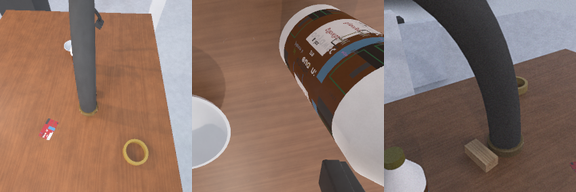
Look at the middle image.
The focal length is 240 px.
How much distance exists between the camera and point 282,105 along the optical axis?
0.259m

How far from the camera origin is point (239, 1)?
0.597ft

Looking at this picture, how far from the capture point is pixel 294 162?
0.322 metres

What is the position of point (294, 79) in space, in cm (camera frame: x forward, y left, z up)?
(24.4, -0.6, 1.7)

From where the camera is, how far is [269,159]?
12.00 inches

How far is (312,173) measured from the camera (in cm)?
34.7

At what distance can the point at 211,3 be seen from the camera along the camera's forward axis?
0.176 meters

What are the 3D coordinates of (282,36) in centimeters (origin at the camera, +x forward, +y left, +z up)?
(20.7, 0.5, 5.2)

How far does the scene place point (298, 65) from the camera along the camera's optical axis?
6.88 inches

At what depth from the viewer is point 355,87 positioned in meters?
0.125

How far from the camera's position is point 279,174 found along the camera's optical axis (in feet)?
1.076
